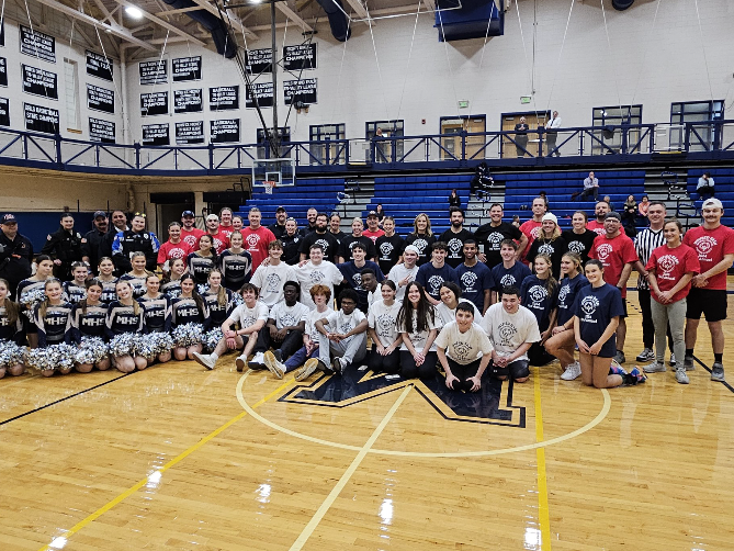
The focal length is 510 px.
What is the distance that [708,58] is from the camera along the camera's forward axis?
16.8 metres

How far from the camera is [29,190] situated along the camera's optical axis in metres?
18.9

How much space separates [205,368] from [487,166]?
45.3ft

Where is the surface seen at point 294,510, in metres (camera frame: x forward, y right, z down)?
(3.11, -0.44, 1.44)

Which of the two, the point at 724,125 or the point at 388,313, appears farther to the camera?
the point at 724,125

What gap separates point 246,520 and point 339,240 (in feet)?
18.0

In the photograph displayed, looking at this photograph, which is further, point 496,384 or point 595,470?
point 496,384

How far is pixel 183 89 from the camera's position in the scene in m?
22.6

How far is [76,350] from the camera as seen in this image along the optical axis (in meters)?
5.87

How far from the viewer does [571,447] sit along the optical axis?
3938mm

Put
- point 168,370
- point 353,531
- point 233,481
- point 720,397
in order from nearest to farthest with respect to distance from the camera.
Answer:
1. point 353,531
2. point 233,481
3. point 720,397
4. point 168,370

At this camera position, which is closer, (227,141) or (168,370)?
(168,370)

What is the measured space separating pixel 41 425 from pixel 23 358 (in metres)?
1.84

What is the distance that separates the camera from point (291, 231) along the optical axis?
8587 millimetres

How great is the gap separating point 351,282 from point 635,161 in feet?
44.2

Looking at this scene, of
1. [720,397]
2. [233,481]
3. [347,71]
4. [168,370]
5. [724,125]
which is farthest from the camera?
[347,71]

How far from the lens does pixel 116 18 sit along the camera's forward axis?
21.1m

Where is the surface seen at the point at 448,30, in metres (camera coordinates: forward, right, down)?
(18.34, 2.93, -8.84)

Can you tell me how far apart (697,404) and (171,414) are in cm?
491

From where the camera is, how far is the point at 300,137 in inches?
848

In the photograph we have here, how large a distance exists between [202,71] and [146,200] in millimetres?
6274

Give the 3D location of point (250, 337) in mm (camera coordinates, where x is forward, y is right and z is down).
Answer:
(6337, -1448, 772)

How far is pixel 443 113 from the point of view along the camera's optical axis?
19.5 m
